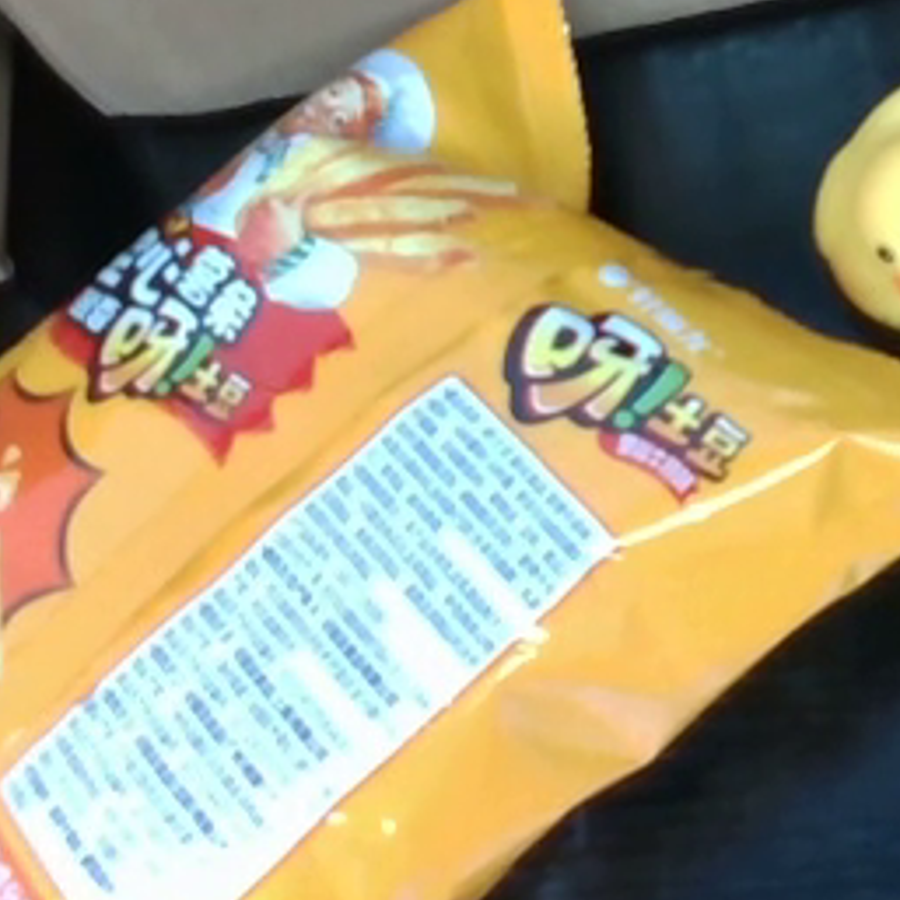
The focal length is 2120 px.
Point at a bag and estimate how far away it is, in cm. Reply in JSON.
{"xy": [246, 639], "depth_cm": 35.1}
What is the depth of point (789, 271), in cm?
44.3
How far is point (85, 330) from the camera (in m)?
0.40
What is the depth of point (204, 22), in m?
0.46
